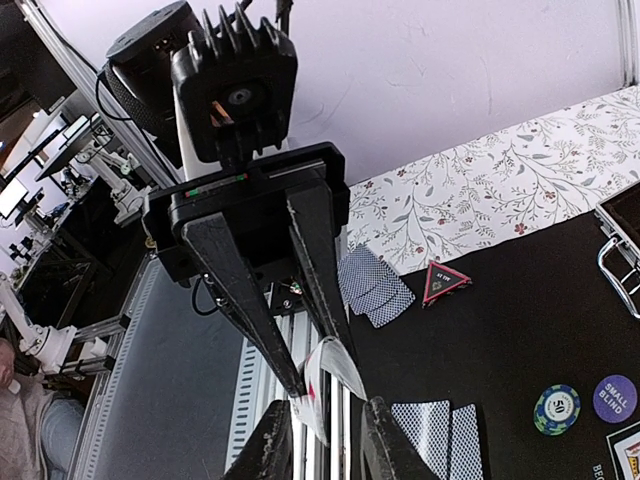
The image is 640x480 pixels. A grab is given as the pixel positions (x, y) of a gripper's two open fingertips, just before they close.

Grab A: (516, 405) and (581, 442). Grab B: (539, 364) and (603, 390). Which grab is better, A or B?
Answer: A

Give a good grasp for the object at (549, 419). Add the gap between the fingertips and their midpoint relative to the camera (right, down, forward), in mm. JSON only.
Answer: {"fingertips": [[527, 400], [582, 427]], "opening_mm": 62, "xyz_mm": [211, 159, 230]}

